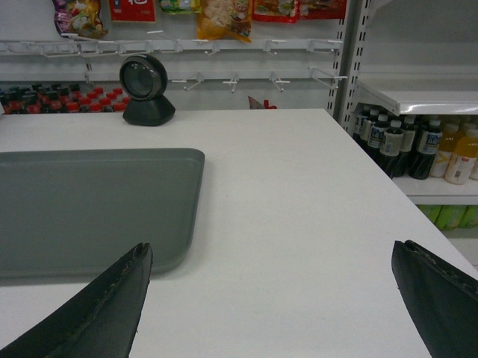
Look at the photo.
**Measured only along the gripper's pointing direction, how far away from the fingertips is the tray seen at (140, 189)?
a. 0.27 m b. 0.06 m c. 0.10 m d. 0.17 m**
a

**Looking at the image, how far left or right of the fingertips is the tray seen at (140, 189)?
a. 0.16 m to the left b. 0.16 m to the right**
a

